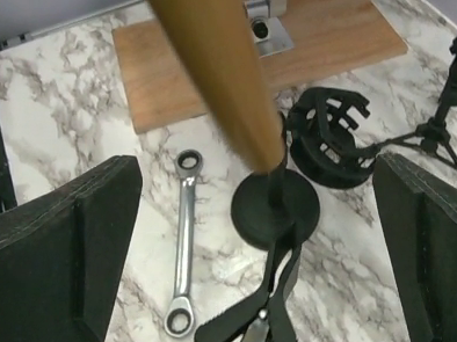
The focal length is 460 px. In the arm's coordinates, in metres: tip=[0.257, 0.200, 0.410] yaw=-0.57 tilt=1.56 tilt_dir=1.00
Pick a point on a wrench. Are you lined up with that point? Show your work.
Wrench: at (181, 319)
Spot straight below the gripper: (262, 267)
Offset right in the image ≈ -0.095 m
Offset up in the image ≈ 0.054 m (measured parallel to the ground, though from here the point appears below the landing spot)
Image right, in the arm's axes = (cos(yaw), sin(yaw)) = (cos(-0.57), sin(-0.57)) = (0.842, -0.540)
Image up, in the arm's axes = (-sin(yaw), cos(yaw)) = (0.540, 0.842)
Move = offset right × image right + offset up × image up = -0.095 × (0.842, -0.540) + 0.054 × (0.540, 0.842) = (-0.051, 0.097) m
Goal = tip + move = (0.257, 0.200) + (-0.051, 0.097) = (0.206, 0.297) m
Length of the move = √((-0.051)² + 0.097²) = 0.110 m
Lined up (within 0.02 m)? 0.110 ≥ 0.02, so no
